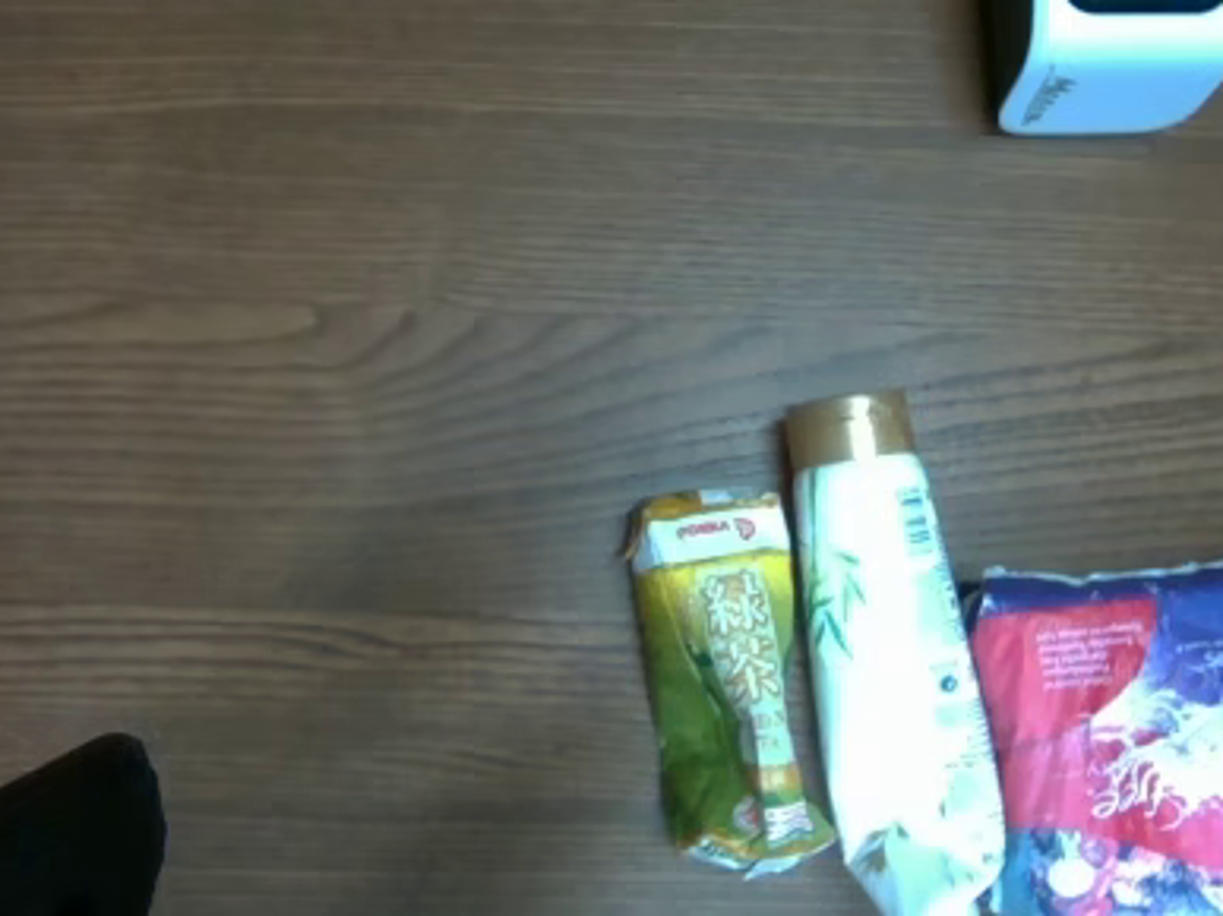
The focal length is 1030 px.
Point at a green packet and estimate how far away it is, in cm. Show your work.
Location: (709, 551)
Edges: (700, 494), (756, 872)
Span in the image = √((756 - 700)² + (872 - 494)²) = 382 px
True span ≈ 13.3 cm
Distance = focal length × true span / span in the image = 1030 × 13.3 / 382 = 35.9 cm
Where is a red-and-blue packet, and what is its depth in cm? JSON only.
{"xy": [1151, 668], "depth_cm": 36.1}
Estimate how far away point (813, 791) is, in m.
0.41
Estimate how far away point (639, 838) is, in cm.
39.8
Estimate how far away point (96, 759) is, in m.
0.09
